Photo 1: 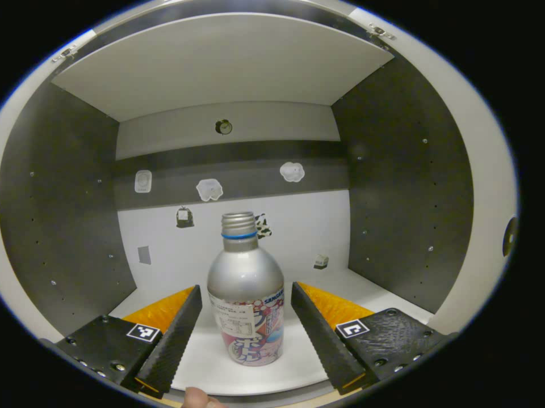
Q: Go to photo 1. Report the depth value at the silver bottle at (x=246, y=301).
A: The distance between the lens and the silver bottle at (x=246, y=301) is 9.9 cm.
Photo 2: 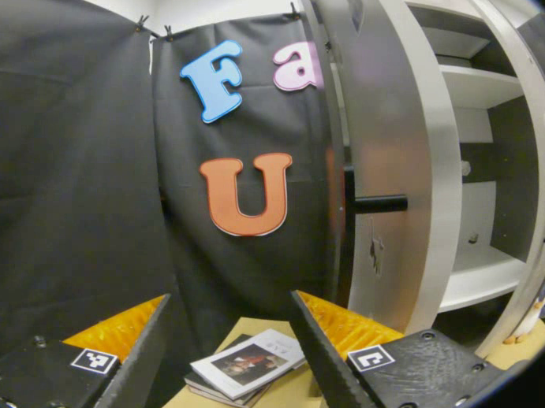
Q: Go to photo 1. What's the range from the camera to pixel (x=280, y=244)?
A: Pixel (x=280, y=244) appears at a camera distance of 33.4 cm.
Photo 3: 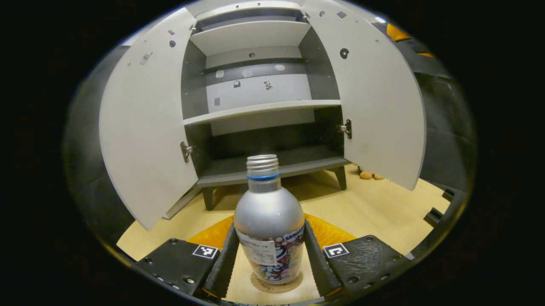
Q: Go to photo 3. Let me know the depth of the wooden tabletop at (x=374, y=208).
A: The wooden tabletop at (x=374, y=208) has a depth from the camera of 26.5 cm.
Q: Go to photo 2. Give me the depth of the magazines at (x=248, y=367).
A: From the look of it, the magazines at (x=248, y=367) are 51.7 cm from the camera.
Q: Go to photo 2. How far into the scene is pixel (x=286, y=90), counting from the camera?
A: The scene depth at pixel (x=286, y=90) is 82.6 cm.
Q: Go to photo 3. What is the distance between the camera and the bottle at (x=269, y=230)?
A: From where the picture was taken, the bottle at (x=269, y=230) is about 7.8 cm away.
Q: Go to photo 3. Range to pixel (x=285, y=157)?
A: Pixel (x=285, y=157) is at a depth of 44.3 cm.
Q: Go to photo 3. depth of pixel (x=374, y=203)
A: The z-distance from the camera to pixel (x=374, y=203) is 28.6 cm.
